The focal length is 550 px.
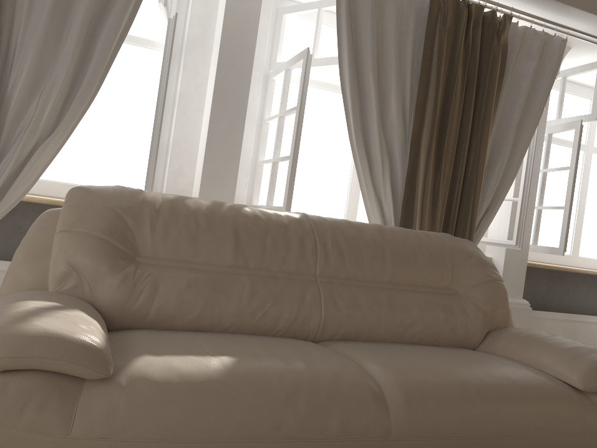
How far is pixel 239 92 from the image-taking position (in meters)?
3.05

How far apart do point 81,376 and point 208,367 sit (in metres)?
0.30

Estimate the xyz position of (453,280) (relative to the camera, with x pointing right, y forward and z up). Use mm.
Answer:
(640, 2282, -232)

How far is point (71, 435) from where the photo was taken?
118 cm

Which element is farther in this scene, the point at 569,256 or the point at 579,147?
the point at 569,256

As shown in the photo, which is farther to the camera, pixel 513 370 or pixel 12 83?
pixel 12 83

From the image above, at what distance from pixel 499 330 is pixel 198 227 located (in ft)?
4.18

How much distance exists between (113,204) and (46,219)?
0.27m

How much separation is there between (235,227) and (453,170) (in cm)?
161

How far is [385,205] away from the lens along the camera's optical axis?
3.01 meters

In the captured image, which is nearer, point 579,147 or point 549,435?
point 549,435

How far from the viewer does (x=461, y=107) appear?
3.10 meters

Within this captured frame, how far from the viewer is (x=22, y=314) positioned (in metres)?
1.28

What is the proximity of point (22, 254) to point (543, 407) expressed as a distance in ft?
5.54

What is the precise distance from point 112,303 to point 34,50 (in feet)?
4.27

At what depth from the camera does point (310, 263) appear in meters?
2.04

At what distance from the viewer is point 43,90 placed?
238 centimetres

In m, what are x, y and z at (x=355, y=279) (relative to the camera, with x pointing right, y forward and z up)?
(0.21, 2.09, -0.21)

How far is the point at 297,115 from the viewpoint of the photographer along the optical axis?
9.72 ft

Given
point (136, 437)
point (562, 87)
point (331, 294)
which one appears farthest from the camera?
point (562, 87)

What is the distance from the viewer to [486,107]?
10.1ft

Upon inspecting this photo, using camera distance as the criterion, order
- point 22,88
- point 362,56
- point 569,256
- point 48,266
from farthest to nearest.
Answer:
point 569,256, point 362,56, point 22,88, point 48,266

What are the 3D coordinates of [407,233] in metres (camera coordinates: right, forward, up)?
(0.46, 2.34, -0.04)
